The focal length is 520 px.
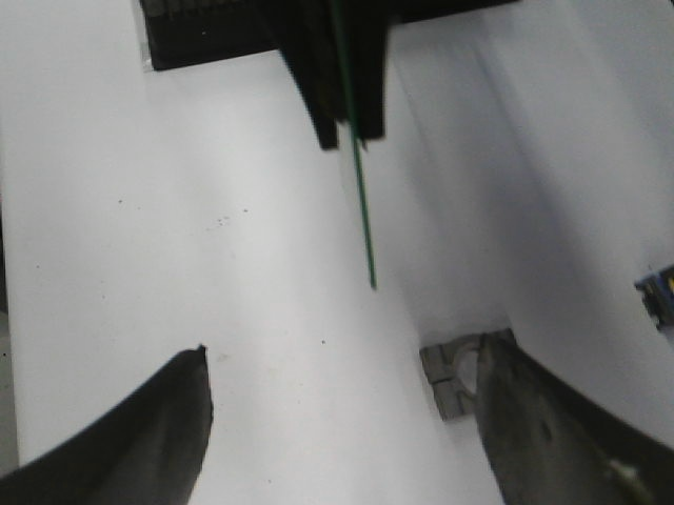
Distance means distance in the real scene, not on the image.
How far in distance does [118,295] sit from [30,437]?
0.270ft

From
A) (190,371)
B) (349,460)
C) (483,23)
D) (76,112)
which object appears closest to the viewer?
(190,371)

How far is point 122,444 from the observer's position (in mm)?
77

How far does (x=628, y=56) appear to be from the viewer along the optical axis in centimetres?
37.3

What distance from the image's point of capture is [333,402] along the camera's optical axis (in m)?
0.28

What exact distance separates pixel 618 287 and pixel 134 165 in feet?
1.00

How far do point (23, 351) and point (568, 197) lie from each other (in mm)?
332

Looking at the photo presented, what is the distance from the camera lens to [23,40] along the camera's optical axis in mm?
358

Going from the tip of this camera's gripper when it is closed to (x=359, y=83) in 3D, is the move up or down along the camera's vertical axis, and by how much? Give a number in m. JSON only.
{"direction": "up", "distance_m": 0.070}

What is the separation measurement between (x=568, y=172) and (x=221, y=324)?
23.8cm

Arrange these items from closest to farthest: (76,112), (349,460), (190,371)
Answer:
1. (190,371)
2. (349,460)
3. (76,112)

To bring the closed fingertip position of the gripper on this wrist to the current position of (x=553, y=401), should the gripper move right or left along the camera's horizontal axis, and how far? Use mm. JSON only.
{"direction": "right", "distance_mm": 33}

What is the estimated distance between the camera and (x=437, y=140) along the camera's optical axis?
343 mm

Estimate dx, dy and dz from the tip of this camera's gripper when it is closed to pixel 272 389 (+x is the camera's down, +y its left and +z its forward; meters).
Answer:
(0.049, 0.036, 0.166)

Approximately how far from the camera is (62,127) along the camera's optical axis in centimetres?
33.4

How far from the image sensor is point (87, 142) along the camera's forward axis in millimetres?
331

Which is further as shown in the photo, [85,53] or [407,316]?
[85,53]

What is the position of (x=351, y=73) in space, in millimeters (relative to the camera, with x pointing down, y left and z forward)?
(-40, -4, 124)

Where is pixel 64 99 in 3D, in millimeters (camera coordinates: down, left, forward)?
(-92, 176, 342)

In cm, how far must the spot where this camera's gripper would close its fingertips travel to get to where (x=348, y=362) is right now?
17.6

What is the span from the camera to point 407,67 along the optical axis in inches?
14.28

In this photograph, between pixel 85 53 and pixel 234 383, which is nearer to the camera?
pixel 234 383

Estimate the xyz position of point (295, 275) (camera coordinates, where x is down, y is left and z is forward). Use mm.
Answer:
(20, 23, 306)

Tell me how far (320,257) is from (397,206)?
59 mm

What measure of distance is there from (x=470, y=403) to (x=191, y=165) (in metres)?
0.22

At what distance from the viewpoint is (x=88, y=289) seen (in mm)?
297
